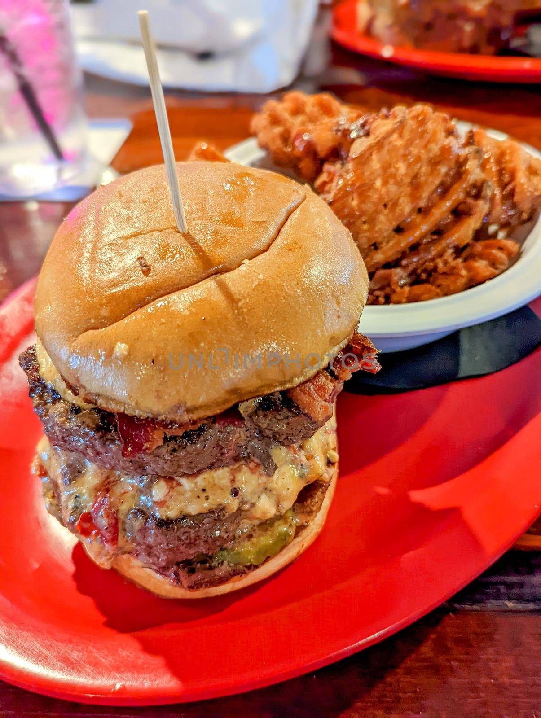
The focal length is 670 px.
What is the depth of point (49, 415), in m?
0.26
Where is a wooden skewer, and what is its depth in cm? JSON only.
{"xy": [163, 120], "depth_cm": 21.9}
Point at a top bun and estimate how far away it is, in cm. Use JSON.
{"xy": [196, 291], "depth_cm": 22.3}
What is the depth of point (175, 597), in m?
0.28
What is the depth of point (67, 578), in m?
0.29
